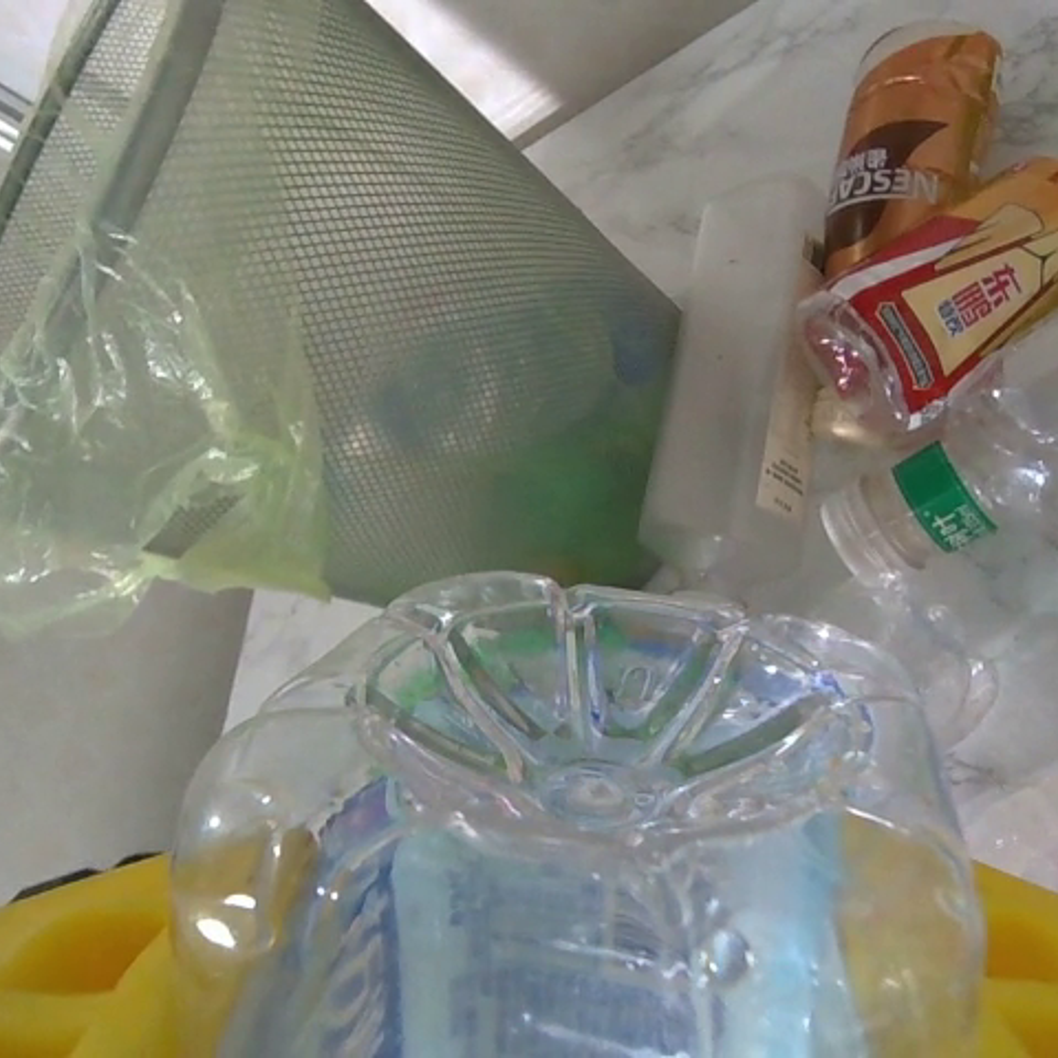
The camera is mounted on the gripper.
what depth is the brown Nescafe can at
Approx. 33.3 cm.

